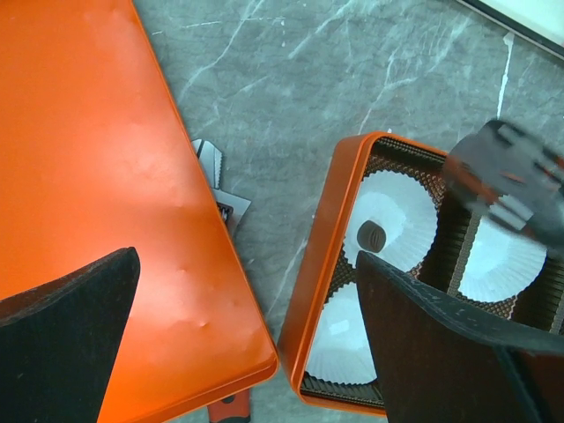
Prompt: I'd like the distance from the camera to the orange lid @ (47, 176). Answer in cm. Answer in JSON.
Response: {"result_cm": 26.3}

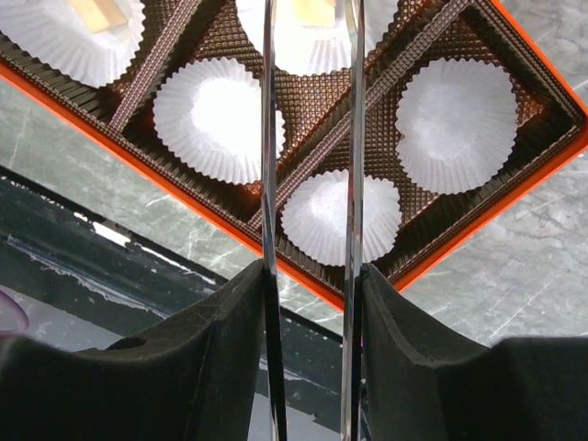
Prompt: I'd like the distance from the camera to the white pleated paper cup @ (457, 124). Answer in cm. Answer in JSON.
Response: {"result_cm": 26.0}

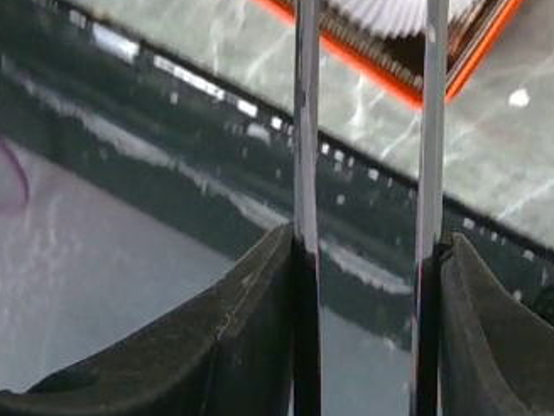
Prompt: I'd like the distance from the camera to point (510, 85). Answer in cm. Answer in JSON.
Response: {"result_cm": 35.7}

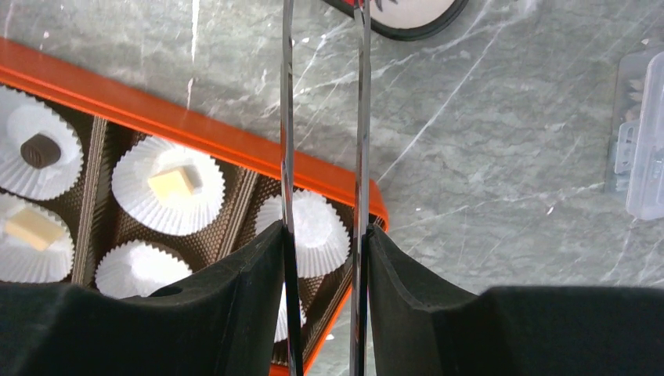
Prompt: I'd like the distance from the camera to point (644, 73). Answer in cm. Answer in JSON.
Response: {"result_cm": 26.3}

